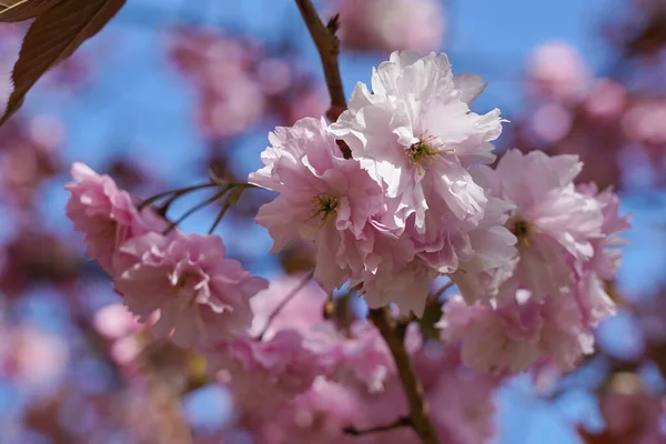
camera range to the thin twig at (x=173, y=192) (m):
0.371
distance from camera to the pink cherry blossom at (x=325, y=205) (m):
0.316
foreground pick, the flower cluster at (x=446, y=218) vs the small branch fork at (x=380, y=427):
flower cluster
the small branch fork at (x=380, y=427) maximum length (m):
0.023
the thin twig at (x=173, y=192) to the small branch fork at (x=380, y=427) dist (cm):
10.6
